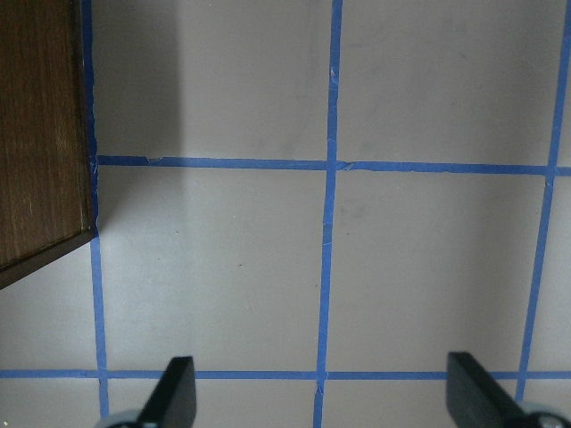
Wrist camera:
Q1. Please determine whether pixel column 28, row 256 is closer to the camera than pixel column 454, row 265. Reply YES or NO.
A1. YES

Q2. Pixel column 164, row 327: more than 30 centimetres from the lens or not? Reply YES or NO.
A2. YES

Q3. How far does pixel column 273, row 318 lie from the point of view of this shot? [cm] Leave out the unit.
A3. 46.2

